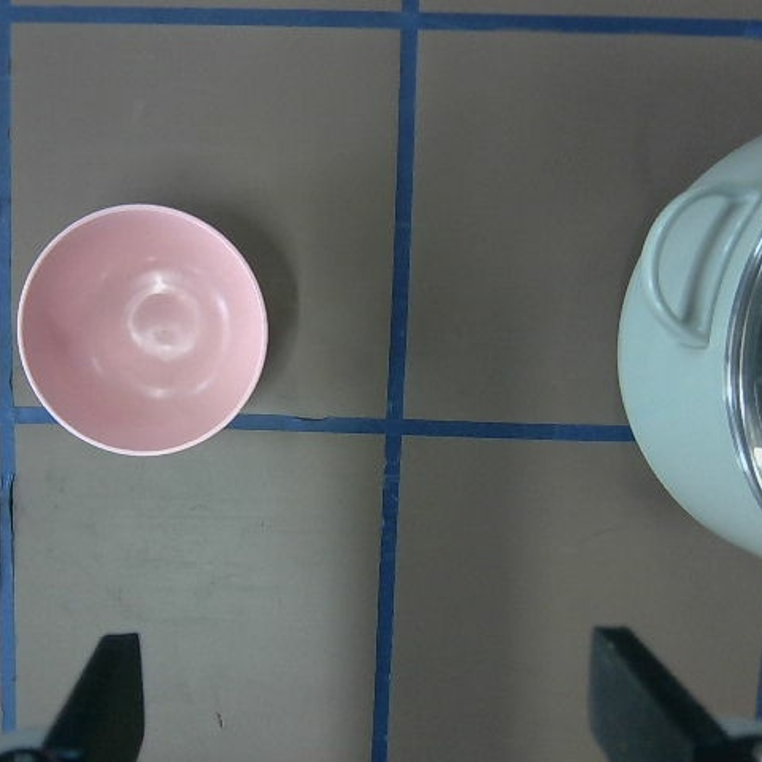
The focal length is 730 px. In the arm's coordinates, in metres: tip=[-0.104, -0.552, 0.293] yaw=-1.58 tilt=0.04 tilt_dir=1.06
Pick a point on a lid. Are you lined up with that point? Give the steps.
Lid: pixel (754, 380)
Spot straight below the gripper: (341, 437)
Error right in the picture ≈ 0.178 m
Error up in the picture ≈ 0.044 m
Picture right, in the arm's axes = (cos(yaw), sin(yaw)) = (cos(-1.58), sin(-1.58)) = (-0.009, -1.000)
Picture up, in the arm's axes = (-sin(yaw), cos(yaw)) = (1.000, -0.009)
Move = error right × picture right + error up × picture up = 0.178 × (-0.009, -1.000) + 0.044 × (1.000, -0.009) = (0.042, -0.178) m
New position = tip + move = (-0.104, -0.552) + (0.042, -0.178) = (-0.062, -0.730) m
Distance to move = √(0.042² + (-0.178)²) = 0.183 m
Lined up (within 0.02 m)? 0.183 ≥ 0.02, so no
